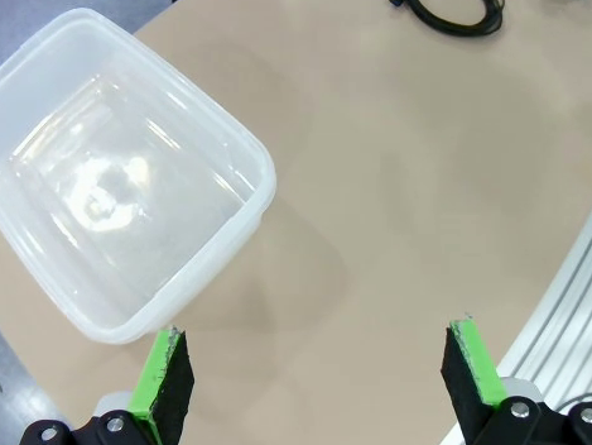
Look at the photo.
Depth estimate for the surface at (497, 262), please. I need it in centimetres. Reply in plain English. Somewhere near 45.4cm.
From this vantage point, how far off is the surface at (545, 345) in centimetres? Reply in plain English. Somewhere near 56.8cm.
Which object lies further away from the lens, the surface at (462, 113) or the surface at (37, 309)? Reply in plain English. The surface at (462, 113) is deeper.
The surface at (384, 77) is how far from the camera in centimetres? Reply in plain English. I'd say 53.2cm.
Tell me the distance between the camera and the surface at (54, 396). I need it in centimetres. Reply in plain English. About 40.9cm from the camera.
